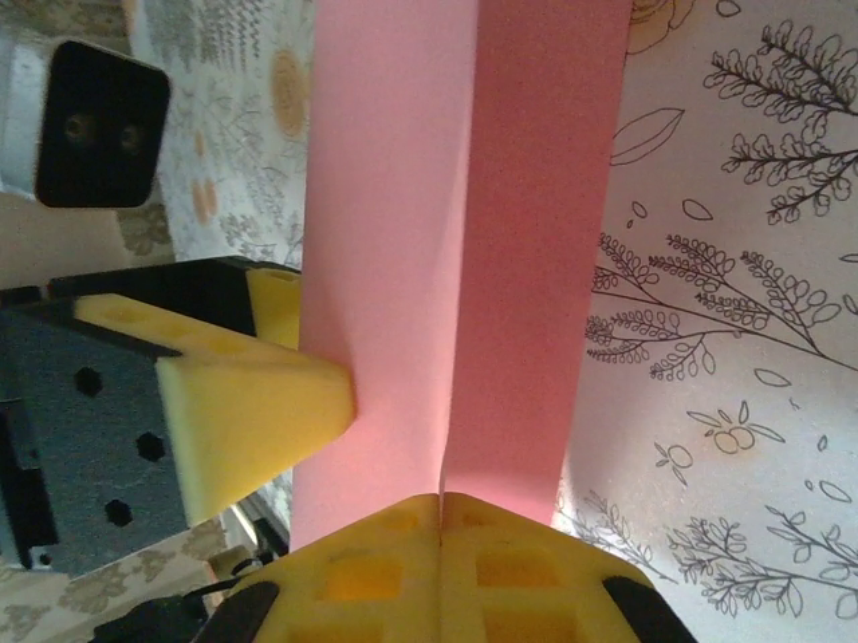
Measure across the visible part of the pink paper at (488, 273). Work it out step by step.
True size ≈ 6.8 cm
Edge pixels: (304, 264), (588, 279)
Apparent size = sqrt((588 - 304)^2 + (279 - 264)^2) = 284 px
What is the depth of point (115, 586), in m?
0.638
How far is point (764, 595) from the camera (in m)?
0.115
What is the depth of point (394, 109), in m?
0.102
